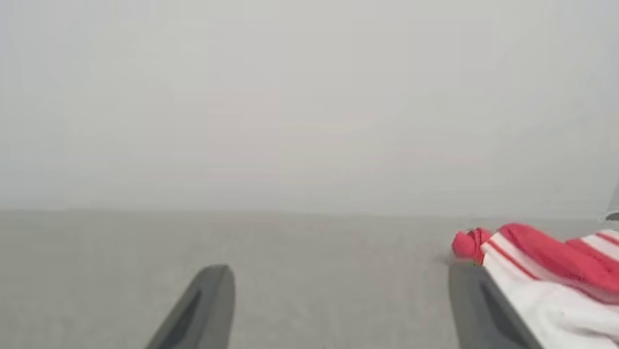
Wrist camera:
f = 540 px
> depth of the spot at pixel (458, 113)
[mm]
671 mm.
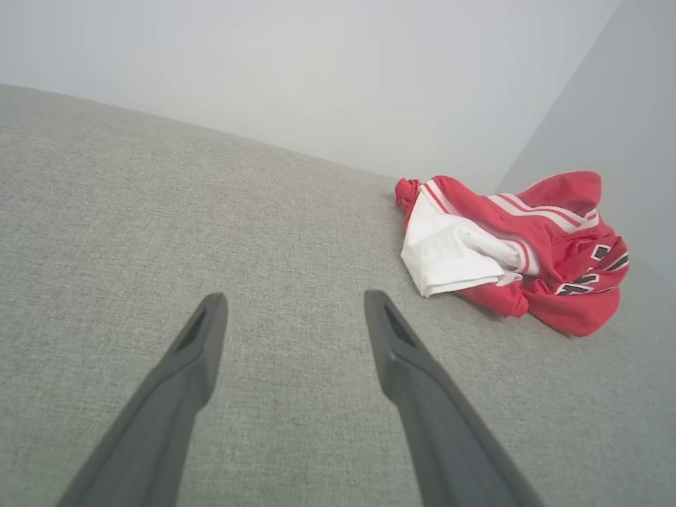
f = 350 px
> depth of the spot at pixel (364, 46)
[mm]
553 mm.
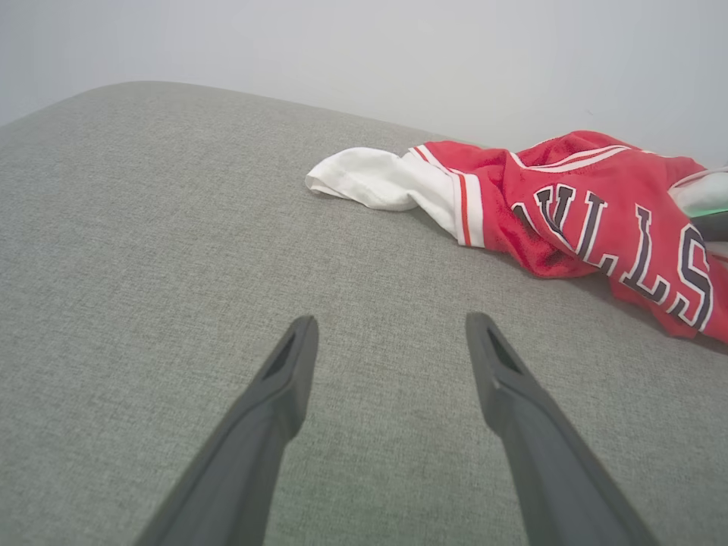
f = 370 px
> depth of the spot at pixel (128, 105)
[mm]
398 mm.
